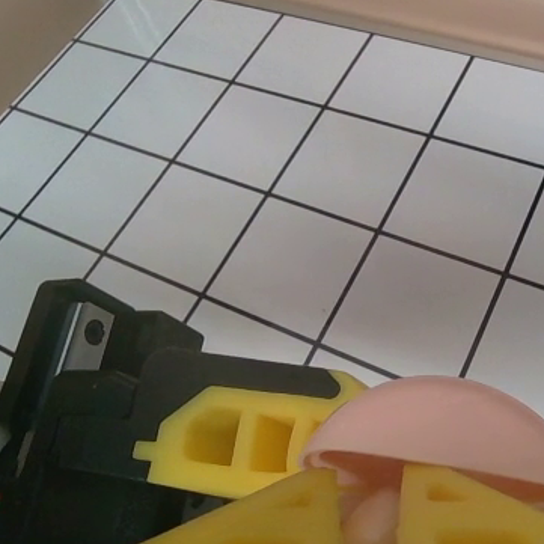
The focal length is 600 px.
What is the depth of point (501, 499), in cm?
7.7
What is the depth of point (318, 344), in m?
0.415
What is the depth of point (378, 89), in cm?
52.4
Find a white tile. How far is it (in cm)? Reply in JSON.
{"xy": [464, 204], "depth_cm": 45.4}
